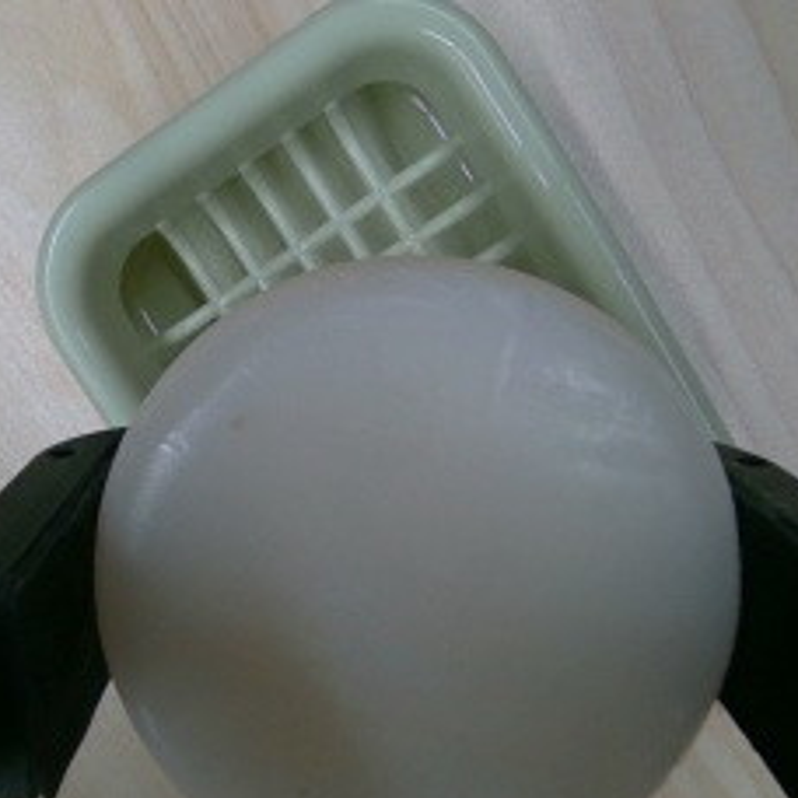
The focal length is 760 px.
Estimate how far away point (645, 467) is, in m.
0.072
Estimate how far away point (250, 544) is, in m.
0.073
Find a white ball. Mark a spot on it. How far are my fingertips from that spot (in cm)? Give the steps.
Where the fingertips would meet: pixel (377, 463), depth ≈ 11.2 cm
White ball: pixel (418, 533), depth ≈ 7.2 cm
Forward = object depth - fingertip depth = 7.2 - 11.2 = -4.0 cm
Right of the fingertips ≈ 0.1 cm
Down from the fingertips ≈ 0.4 cm
Distance = √(forward² + right² + down²) = √((-4.0)² + 0.1² + 0.4²) = 4.0 cm
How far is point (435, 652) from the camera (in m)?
0.073
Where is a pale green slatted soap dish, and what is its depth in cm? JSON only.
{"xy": [365, 148], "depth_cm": 13.1}
